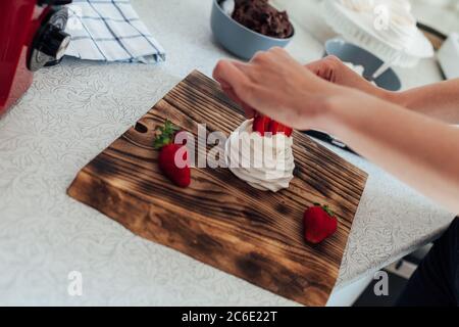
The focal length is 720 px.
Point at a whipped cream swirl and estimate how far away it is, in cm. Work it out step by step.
Location: (260, 158)
Edges: (228, 138), (292, 178)
Apparent size = √((292 − 228)² + (178 − 138)²) = 75 px
Real size ≈ 8.0 cm
Distance from the camera = focal length × real size / apparent size = 720 × 8.0 / 75 = 76.8 cm
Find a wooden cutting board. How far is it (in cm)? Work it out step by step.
Location: (225, 200)
Edges: (101, 153), (344, 245)
Apparent size = √((344 − 101)² + (245 − 153)²) = 260 px
Real size ≈ 25.8 cm
Distance from the camera = focal length × real size / apparent size = 720 × 25.8 / 260 = 71.4 cm
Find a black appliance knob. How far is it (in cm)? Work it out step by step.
Location: (50, 41)
Edges: (34, 71), (66, 9)
Apparent size = √((66 − 34)² + (71 − 9)²) = 70 px
Real size ≈ 6.7 cm
Distance from the camera = focal length × real size / apparent size = 720 × 6.7 / 70 = 68.9 cm
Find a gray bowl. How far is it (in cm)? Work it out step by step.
Location: (364, 61)
Edges: (328, 40), (401, 87)
Apparent size = √((401 − 328)² + (87 − 40)²) = 87 px
Real size ≈ 13.3 cm
Distance from the camera = focal length × real size / apparent size = 720 × 13.3 / 87 = 110.1 cm
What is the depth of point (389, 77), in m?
1.127
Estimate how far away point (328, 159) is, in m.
0.874
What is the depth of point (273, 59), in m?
0.698
